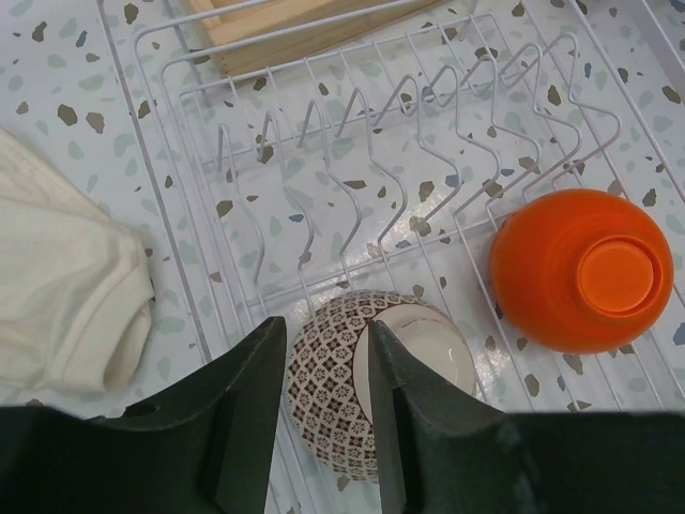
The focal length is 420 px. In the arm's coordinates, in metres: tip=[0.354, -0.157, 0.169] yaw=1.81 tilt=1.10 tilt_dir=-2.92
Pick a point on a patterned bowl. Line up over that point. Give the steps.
Patterned bowl: pixel (329, 396)
Where the gripper would land: (325, 342)
Gap right in the picture ≈ 0.002 m
Gap up in the picture ≈ -0.027 m
Picture right, in the arm's axes = (cos(yaw), sin(yaw)) = (cos(1.81), sin(1.81)) = (-0.237, 0.972)
Picture up, in the arm's axes = (-sin(yaw), cos(yaw)) = (-0.972, -0.237)
Move = gap right · picture right + gap up · picture up = 0.002 · (-0.237, 0.972) + (-0.027) · (-0.972, -0.237) = (0.026, 0.008) m
Goal = tip + move = (0.354, -0.157) + (0.026, 0.008) = (0.380, -0.149) m
Length of the move = √(0.026² + 0.008²) = 0.027 m
Lined up already (within 0.02 m)? 0.027 ≥ 0.02, so no
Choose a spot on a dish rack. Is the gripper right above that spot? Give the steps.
Dish rack: pixel (367, 165)
Where the gripper would land: (325, 342)
Gap right in the picture ≈ 0.031 m
Gap up in the picture ≈ 0.147 m
Picture right, in the arm's axes = (cos(yaw), sin(yaw)) = (cos(1.81), sin(1.81)) = (-0.237, 0.972)
Picture up, in the arm's axes = (-sin(yaw), cos(yaw)) = (-0.972, -0.237)
Move = gap right · picture right + gap up · picture up = 0.031 · (-0.237, 0.972) + 0.147 · (-0.972, -0.237) = (-0.150, -0.005) m
Goal = tip + move = (0.354, -0.157) + (-0.150, -0.005) = (0.204, -0.162) m
Length of the move = √((-0.150)² + (-0.005)²) = 0.150 m
Lined up (within 0.02 m)? 0.150 ≥ 0.02, so no
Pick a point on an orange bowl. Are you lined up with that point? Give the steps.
Orange bowl: pixel (581, 262)
Where the gripper would land: (325, 342)
Gap right in the picture ≈ 0.144 m
Gap up in the picture ≈ 0.045 m
Picture right, in the arm's axes = (cos(yaw), sin(yaw)) = (cos(1.81), sin(1.81)) = (-0.237, 0.972)
Picture up, in the arm's axes = (-sin(yaw), cos(yaw)) = (-0.972, -0.237)
Move = gap right · picture right + gap up · picture up = 0.144 · (-0.237, 0.972) + 0.045 · (-0.972, -0.237) = (-0.078, 0.129) m
Goal = tip + move = (0.354, -0.157) + (-0.078, 0.129) = (0.276, -0.028) m
Length of the move = √((-0.078)² + 0.129²) = 0.151 m
Lined up (within 0.02 m)? 0.151 ≥ 0.02, so no
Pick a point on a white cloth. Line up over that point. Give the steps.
White cloth: pixel (77, 293)
Where the gripper would land: (325, 342)
Gap right in the picture ≈ -0.159 m
Gap up in the picture ≈ 0.032 m
Picture right, in the arm's axes = (cos(yaw), sin(yaw)) = (cos(1.81), sin(1.81)) = (-0.237, 0.972)
Picture up, in the arm's axes = (-sin(yaw), cos(yaw)) = (-0.972, -0.237)
Move = gap right · picture right + gap up · picture up = -0.159 · (-0.237, 0.972) + 0.032 · (-0.972, -0.237) = (0.007, -0.162) m
Goal = tip + move = (0.354, -0.157) + (0.007, -0.162) = (0.361, -0.319) m
Length of the move = √(0.007² + (-0.162)²) = 0.162 m
Lined up already (within 0.02 m)? 0.162 ≥ 0.02, so no
